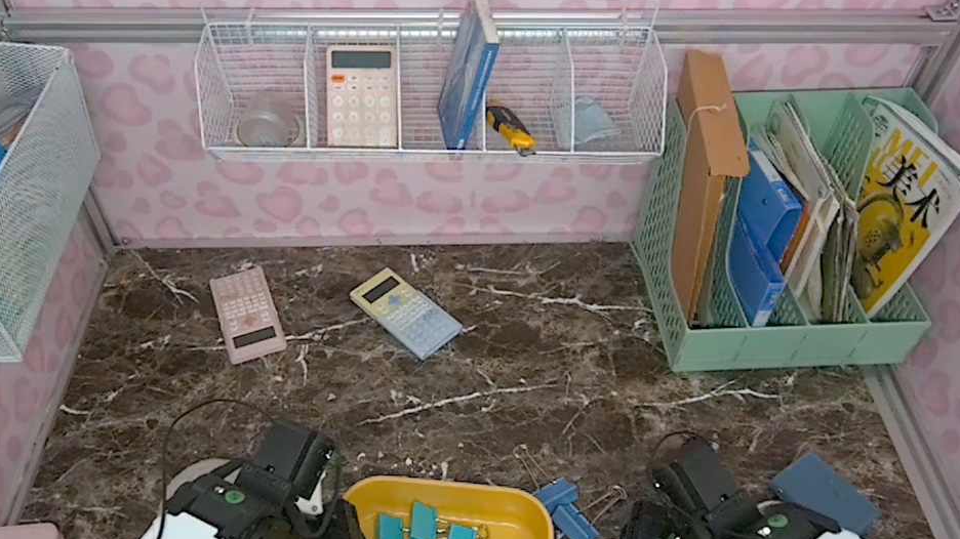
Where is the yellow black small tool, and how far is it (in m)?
(519, 135), 0.941 m
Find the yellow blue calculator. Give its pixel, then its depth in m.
(391, 299), 1.146 m
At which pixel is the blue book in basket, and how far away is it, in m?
(472, 58), 0.875 m
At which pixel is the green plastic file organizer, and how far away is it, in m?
(780, 229), 0.975 m
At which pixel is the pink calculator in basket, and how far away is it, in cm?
(360, 82), 95.9 cm
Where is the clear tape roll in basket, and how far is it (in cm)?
(257, 128), 97.8 cm
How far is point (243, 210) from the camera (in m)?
1.229
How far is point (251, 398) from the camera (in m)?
1.052
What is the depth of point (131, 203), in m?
1.216
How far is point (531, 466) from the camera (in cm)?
97.4
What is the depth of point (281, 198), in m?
1.206
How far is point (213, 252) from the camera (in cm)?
122.9
